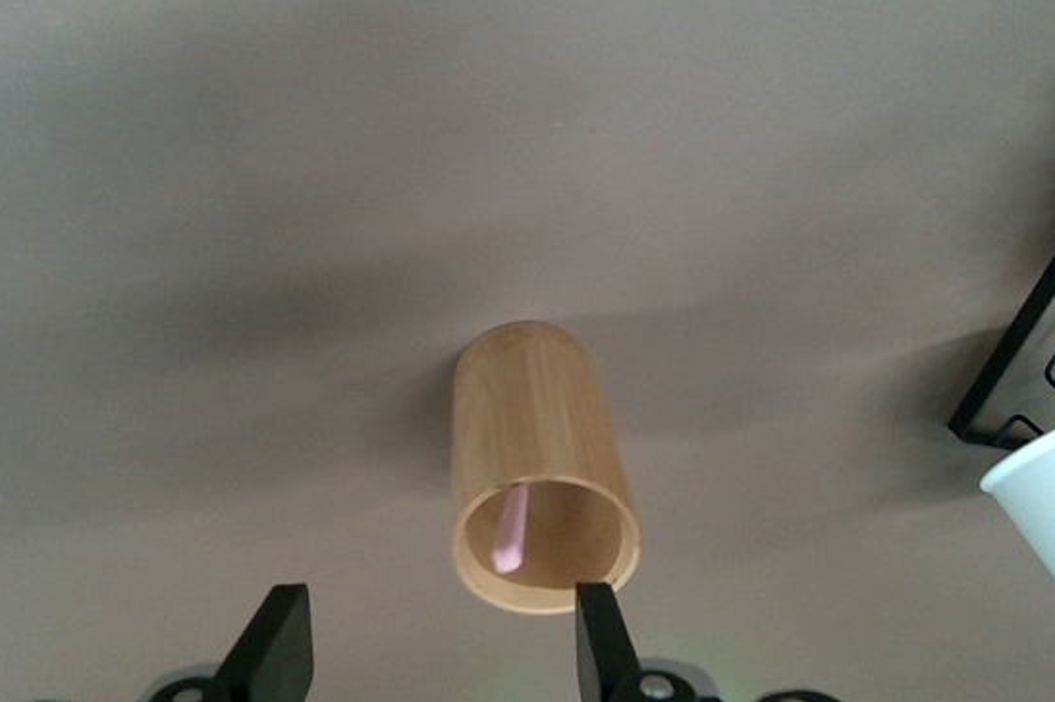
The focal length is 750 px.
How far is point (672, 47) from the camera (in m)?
0.332
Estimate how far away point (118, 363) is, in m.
0.402
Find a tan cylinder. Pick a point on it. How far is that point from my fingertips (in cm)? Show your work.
Where the fingertips would meet: at (443, 612), depth ≈ 16.4 cm
Tan cylinder: at (533, 423), depth ≈ 32.2 cm
Ahead = object depth − fingertip depth = 32.2 − 16.4 = 15.8 cm
Right of the fingertips ≈ 2.8 cm
Down from the fingertips ≈ -2.4 cm
Distance = √(ahead² + right² + down²) = √(15.8² + 2.8² + (-2.4)²) = 16.2 cm
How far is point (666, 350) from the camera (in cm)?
41.4
